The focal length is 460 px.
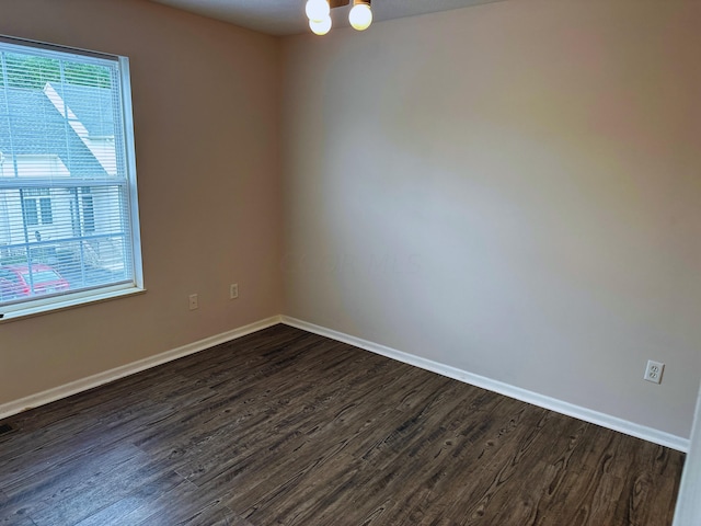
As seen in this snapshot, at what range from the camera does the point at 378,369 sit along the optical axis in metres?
3.31

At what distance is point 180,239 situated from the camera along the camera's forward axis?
331 centimetres

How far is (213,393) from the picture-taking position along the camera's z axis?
2.91 meters

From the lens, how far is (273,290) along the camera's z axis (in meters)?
4.11

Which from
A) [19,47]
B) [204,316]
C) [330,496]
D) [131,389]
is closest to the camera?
[330,496]

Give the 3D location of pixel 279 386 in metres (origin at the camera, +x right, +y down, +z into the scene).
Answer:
(-0.46, 0.81, 3.04)

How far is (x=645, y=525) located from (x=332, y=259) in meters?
2.56

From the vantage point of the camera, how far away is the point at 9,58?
2.44m

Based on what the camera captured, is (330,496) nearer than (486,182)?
Yes

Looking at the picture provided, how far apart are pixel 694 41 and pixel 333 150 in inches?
88.8

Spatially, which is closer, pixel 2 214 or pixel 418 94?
pixel 2 214

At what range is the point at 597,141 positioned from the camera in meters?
2.49

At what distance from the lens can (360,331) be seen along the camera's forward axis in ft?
12.2

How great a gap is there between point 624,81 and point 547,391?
5.95ft

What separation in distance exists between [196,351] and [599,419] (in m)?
2.76

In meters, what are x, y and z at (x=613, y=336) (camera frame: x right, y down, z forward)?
(1.49, 0.42, 2.61)

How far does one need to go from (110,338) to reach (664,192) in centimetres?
335

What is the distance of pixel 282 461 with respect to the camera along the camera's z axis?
7.50 ft

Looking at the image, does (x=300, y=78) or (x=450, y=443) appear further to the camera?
(x=300, y=78)

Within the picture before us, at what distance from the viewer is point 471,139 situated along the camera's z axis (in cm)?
291

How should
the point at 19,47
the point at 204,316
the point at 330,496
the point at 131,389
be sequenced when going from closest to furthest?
1. the point at 330,496
2. the point at 19,47
3. the point at 131,389
4. the point at 204,316

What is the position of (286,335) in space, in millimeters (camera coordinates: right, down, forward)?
(-539, 613, 3887)

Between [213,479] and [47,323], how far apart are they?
143cm
